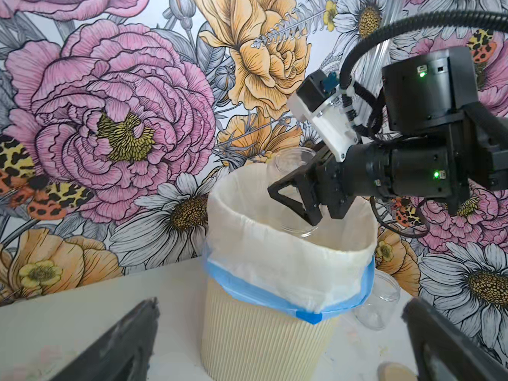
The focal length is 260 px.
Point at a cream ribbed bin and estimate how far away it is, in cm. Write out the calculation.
Pixel: (264, 349)
Edge pixels: (202, 332), (314, 367)
Span in pixels = √((314 − 202)² + (367 − 332)²) = 117 px
Actual span ≈ 17.8 cm
Depth = focal length × actual span / span in pixels = 260 × 17.8 / 117 = 39.6 cm
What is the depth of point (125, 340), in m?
0.075
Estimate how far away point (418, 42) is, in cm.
78.6
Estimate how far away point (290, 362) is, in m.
0.358
